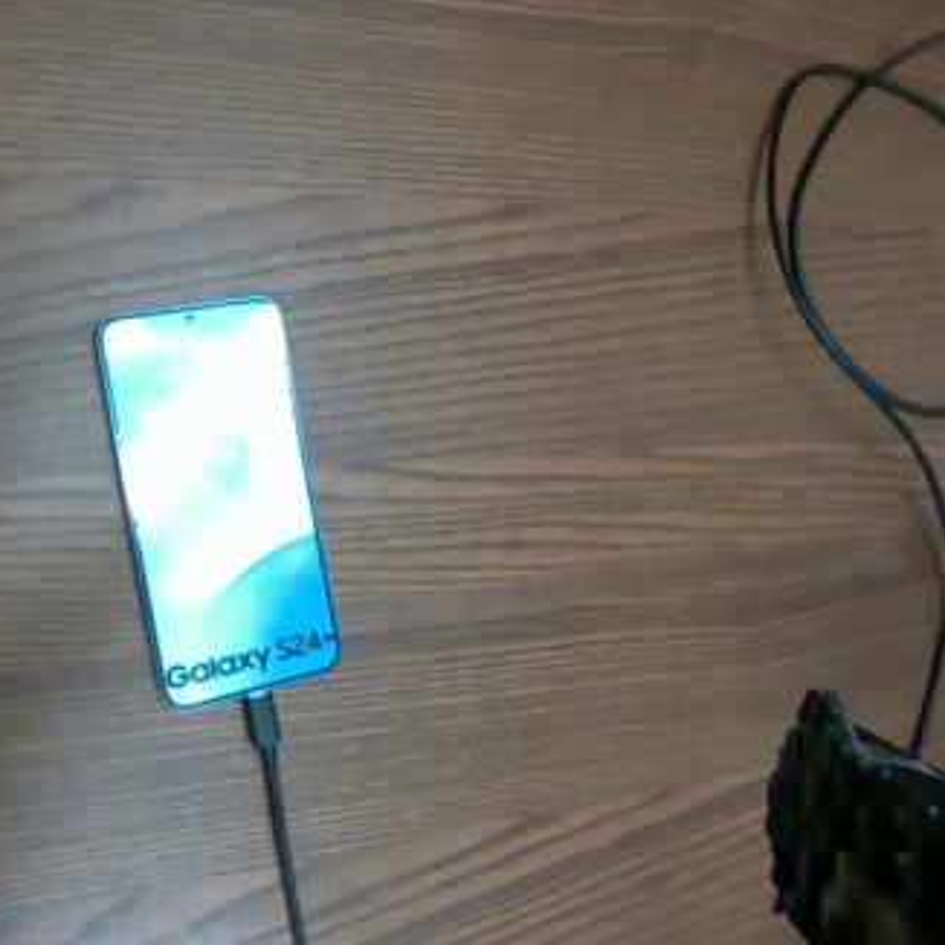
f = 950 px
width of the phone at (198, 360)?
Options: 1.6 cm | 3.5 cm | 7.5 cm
7.5 cm

